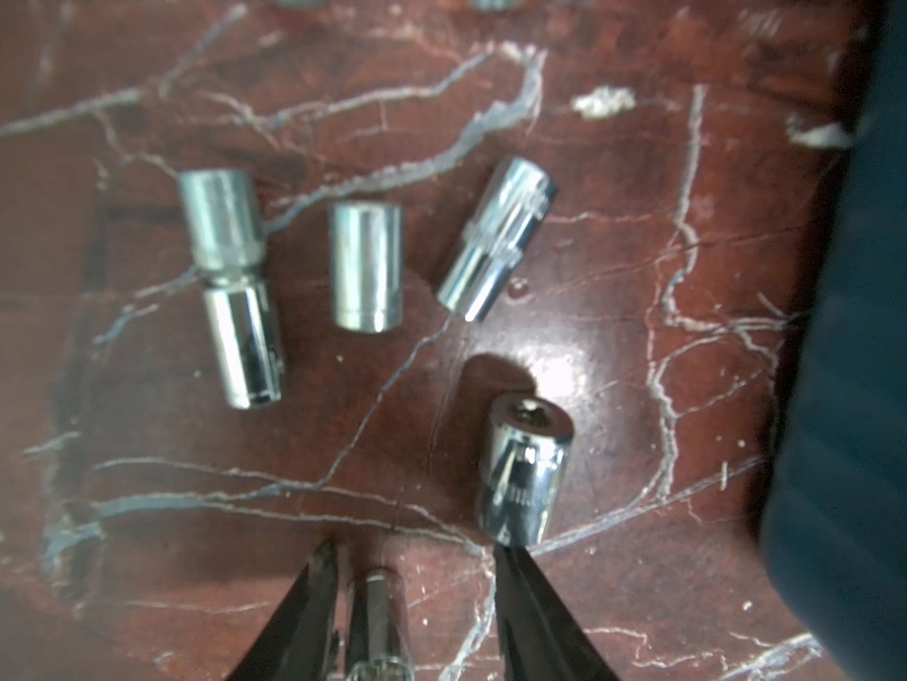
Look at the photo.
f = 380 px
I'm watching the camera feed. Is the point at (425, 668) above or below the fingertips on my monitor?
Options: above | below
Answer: below
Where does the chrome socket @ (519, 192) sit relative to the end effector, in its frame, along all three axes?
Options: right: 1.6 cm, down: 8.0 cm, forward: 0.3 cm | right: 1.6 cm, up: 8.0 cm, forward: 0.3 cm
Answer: right: 1.6 cm, up: 8.0 cm, forward: 0.3 cm
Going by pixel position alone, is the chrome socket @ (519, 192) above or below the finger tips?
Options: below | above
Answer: above
